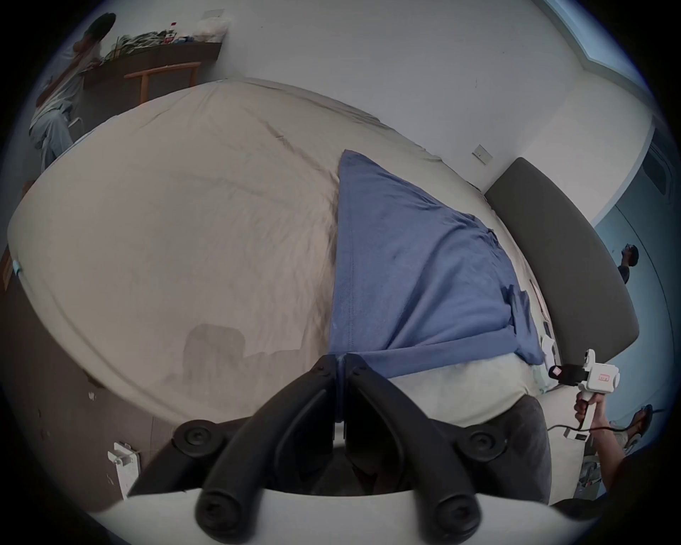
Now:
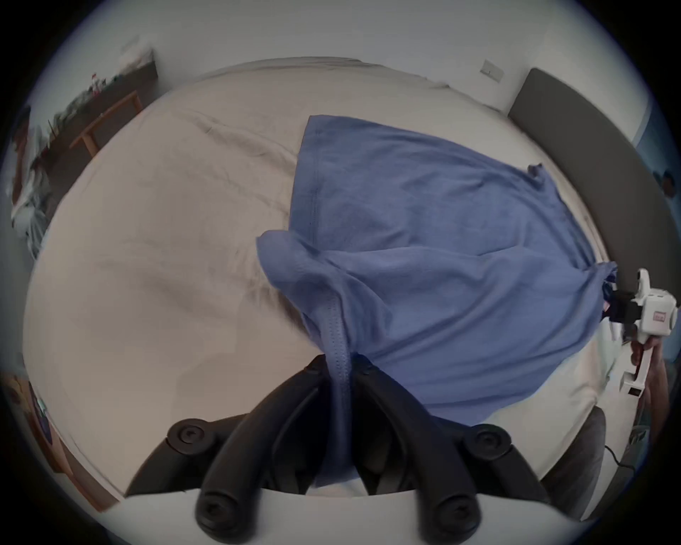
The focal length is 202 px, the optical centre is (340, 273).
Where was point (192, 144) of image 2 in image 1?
[264, 140]
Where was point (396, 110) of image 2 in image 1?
[392, 169]
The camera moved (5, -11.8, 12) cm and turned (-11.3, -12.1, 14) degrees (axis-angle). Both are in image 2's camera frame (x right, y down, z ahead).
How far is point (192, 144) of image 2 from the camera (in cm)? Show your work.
Same point in image 1: (264, 140)
Lens distortion: too large to triangulate
Depth ≈ 19.3 cm
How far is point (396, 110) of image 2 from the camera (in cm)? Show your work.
Same point in image 1: (392, 169)
Lens distortion: too large to triangulate
Depth ≈ 29.2 cm
